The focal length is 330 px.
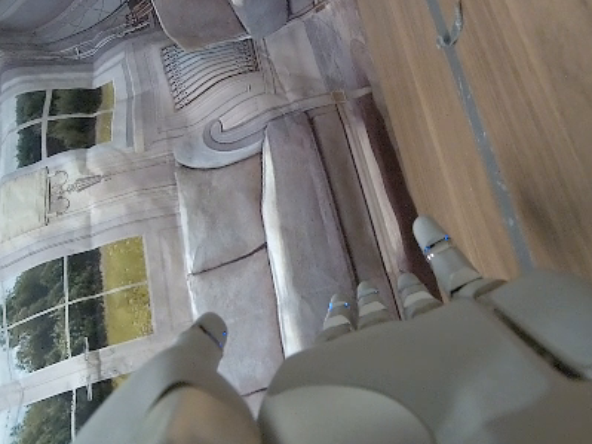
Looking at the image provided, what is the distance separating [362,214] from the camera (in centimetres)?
49.4

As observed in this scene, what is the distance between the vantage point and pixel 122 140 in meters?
0.64

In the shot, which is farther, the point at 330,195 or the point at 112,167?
the point at 112,167

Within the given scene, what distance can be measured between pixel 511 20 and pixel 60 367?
0.65m

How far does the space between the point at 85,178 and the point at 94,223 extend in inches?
3.41

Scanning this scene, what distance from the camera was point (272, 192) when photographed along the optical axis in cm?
54.3

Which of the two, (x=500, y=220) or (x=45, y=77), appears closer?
(x=500, y=220)

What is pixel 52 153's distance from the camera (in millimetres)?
641

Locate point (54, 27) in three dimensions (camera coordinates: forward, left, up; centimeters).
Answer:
(84.5, 57.4, 42.3)

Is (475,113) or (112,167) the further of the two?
(112,167)

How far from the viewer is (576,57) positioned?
0.432 ft

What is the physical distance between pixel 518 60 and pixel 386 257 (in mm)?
328

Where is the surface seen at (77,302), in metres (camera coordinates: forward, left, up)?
(0.531, 0.340, -0.117)

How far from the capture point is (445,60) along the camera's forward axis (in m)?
0.26

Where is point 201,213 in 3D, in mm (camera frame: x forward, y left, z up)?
(580, 162, 13)

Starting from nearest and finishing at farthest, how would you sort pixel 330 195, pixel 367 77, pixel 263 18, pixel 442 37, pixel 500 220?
pixel 500 220
pixel 442 37
pixel 330 195
pixel 367 77
pixel 263 18

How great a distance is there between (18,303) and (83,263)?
0.12 meters

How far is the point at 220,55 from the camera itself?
26.09 inches

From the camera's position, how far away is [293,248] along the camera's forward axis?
492 millimetres

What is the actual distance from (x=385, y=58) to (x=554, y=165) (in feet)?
1.20

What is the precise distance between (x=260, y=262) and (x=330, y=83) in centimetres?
31.5

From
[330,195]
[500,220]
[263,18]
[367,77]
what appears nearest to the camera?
[500,220]

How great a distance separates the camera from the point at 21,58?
0.77m
